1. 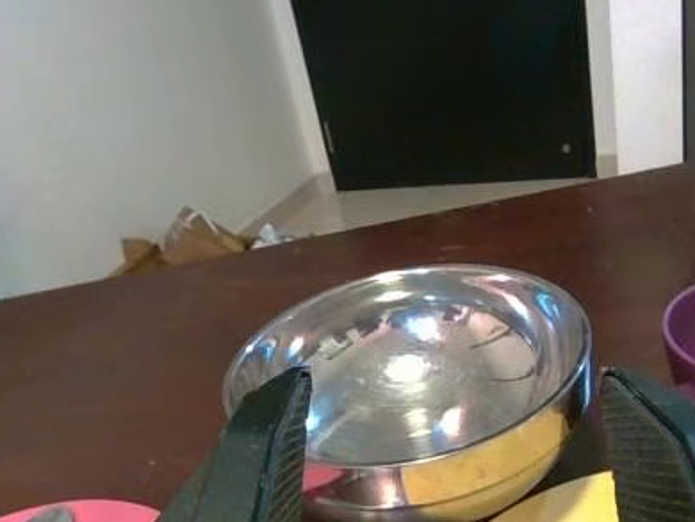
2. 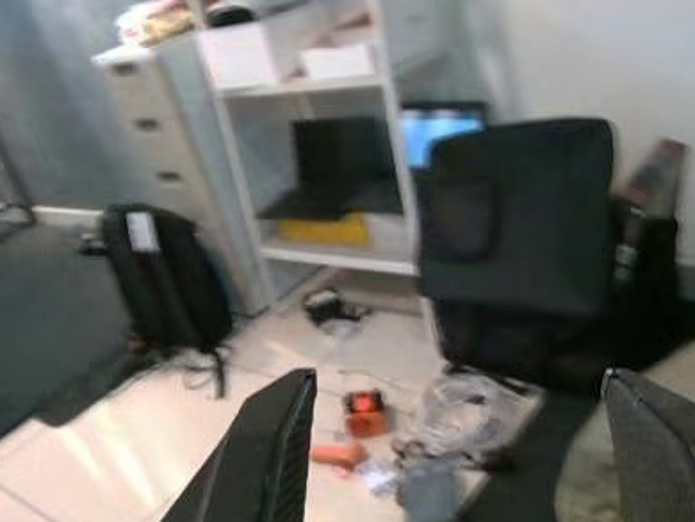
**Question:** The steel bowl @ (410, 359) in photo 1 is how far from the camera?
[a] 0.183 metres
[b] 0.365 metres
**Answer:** b

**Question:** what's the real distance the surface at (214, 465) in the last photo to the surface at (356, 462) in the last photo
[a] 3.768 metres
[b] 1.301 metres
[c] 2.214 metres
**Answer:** b

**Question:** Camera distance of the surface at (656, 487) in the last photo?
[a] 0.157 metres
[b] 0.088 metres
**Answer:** b

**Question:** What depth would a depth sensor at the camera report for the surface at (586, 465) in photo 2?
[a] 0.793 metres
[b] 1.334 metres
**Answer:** a

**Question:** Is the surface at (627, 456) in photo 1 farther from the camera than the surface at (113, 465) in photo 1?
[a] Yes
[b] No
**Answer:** b

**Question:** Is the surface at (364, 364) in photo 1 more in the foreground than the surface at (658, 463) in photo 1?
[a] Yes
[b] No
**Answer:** b

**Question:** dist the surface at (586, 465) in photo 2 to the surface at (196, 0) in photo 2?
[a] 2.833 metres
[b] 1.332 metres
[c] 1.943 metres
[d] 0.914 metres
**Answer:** b

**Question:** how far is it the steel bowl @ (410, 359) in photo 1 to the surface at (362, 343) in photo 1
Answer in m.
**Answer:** 0.028 metres.

